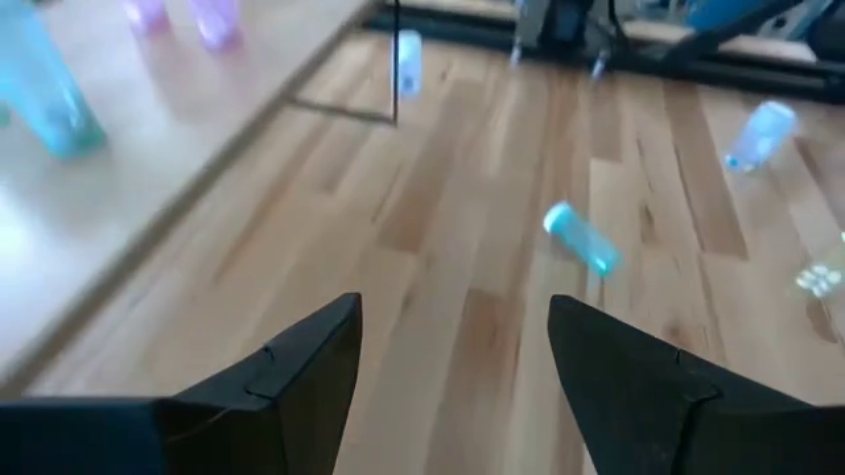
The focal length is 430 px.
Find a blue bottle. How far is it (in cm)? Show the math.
Position in the image: (564, 224)
Edge pixels: (549, 209), (613, 269)
Size in the image = sqrt((613 - 549)^2 + (269 - 209)^2) = 88 px
Physical size ≈ 6.7 cm
Depth = focal length * physical size / size in the image = 430 * 6.7 / 88 = 32.7 cm
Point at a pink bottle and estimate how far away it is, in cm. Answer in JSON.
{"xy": [225, 25], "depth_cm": 24.7}
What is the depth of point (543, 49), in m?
0.55
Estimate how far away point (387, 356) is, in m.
0.28
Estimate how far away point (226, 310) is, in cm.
30.1
